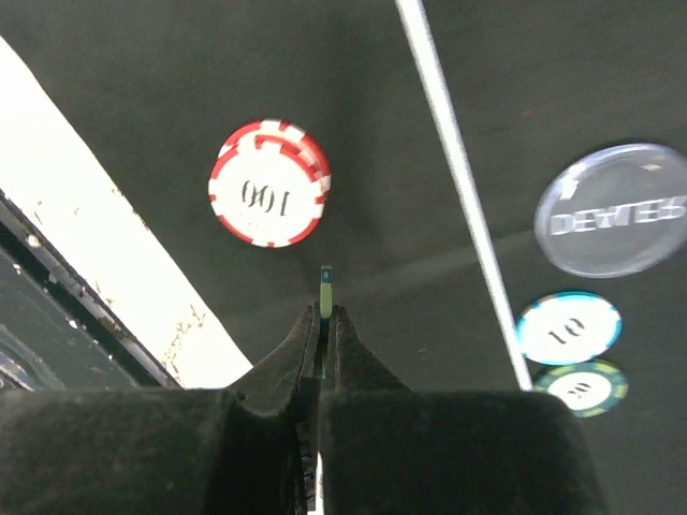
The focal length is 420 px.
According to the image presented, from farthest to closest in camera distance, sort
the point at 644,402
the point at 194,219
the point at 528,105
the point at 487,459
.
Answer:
the point at 644,402 > the point at 194,219 > the point at 528,105 > the point at 487,459

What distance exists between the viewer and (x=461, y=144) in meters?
0.140

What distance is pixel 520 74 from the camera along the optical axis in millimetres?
126

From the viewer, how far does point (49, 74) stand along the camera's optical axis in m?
0.140

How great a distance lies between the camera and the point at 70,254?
0.602ft

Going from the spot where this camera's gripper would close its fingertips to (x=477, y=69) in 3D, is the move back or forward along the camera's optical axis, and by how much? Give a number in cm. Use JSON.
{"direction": "back", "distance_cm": 2.3}

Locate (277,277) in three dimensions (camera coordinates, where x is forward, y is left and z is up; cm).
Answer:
(17.9, 2.9, -0.7)

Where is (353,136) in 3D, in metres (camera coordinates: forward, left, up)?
(0.142, -0.002, 0.042)

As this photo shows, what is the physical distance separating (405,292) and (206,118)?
0.331 ft

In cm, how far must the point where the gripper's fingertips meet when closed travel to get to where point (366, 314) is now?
4.0

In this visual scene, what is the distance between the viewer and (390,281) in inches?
6.85

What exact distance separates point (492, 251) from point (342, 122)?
7.4cm

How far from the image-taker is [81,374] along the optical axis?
232mm

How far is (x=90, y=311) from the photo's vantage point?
0.203 metres

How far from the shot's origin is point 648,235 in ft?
0.488

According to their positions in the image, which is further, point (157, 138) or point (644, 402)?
point (644, 402)

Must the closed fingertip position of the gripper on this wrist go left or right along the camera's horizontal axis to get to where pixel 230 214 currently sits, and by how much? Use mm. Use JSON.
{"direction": "left", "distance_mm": 36}

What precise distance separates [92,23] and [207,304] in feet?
0.373

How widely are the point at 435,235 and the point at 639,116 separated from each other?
7.4 cm

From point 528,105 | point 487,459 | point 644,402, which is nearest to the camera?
point 487,459

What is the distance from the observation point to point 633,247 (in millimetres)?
152

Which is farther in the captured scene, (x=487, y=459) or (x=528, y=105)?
(x=528, y=105)

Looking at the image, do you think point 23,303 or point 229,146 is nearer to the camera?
point 229,146

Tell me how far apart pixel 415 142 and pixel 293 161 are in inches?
1.63

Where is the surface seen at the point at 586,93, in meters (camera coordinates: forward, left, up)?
(0.127, -0.073, 0.051)

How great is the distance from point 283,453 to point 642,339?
18.6cm

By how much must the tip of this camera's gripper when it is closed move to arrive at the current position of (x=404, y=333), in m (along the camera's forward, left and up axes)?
(0.040, -0.032, -0.013)
